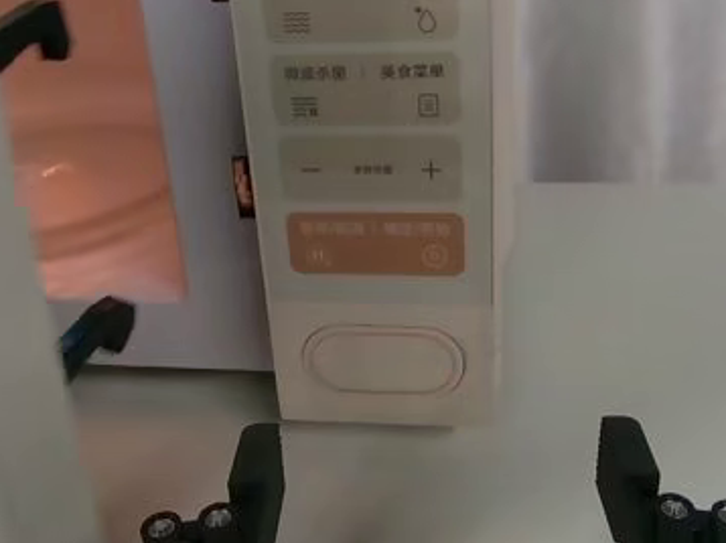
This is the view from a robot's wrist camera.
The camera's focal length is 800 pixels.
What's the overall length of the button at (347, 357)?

about 5.7 cm

